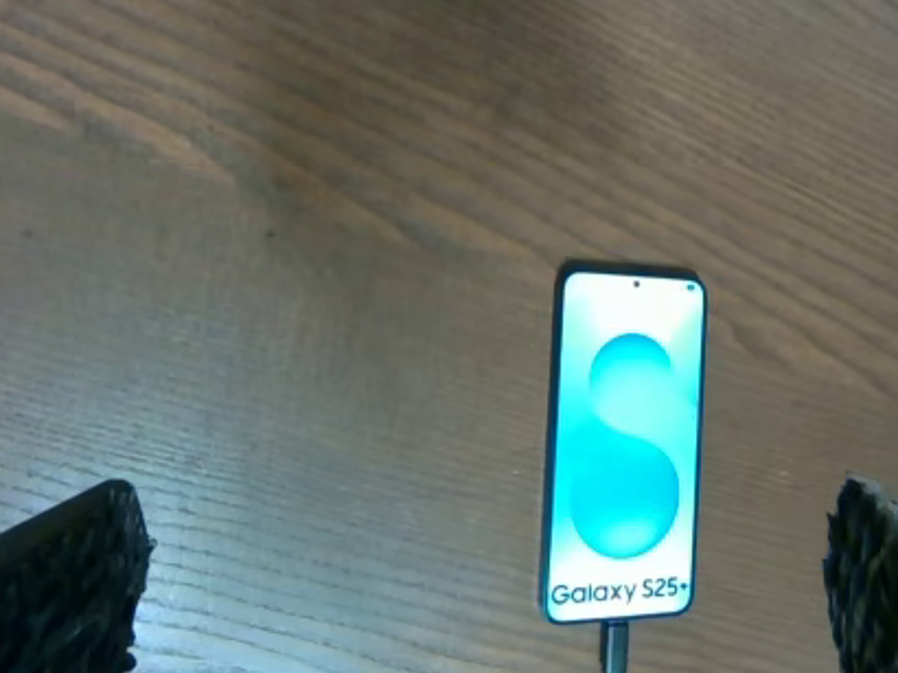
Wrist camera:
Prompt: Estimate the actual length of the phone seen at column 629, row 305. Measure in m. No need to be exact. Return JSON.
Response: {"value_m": 0.16}

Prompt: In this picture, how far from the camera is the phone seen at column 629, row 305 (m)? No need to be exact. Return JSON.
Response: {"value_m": 0.32}

